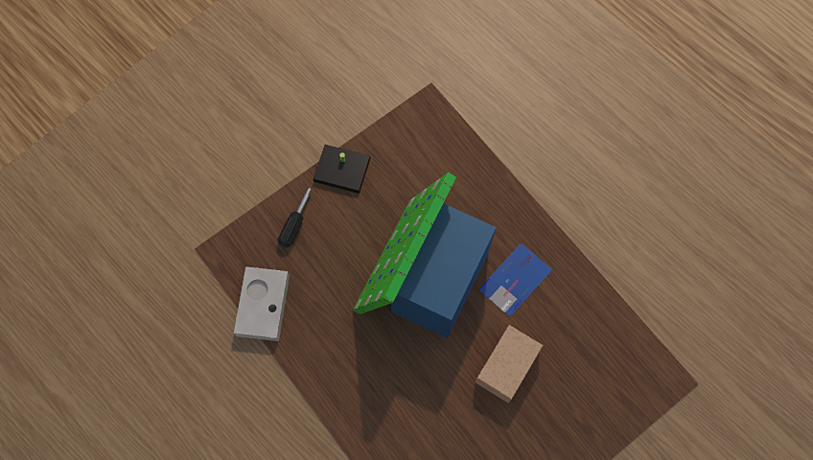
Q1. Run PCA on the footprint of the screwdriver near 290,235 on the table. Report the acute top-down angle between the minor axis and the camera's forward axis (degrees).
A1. 68°

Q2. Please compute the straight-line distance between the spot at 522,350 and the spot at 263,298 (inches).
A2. 13.1 in

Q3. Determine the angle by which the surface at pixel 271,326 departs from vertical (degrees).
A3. 90°

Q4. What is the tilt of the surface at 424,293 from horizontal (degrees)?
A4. 0°

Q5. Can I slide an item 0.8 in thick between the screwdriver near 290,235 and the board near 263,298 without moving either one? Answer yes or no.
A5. Yes

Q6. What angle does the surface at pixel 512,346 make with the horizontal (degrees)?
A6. 0°

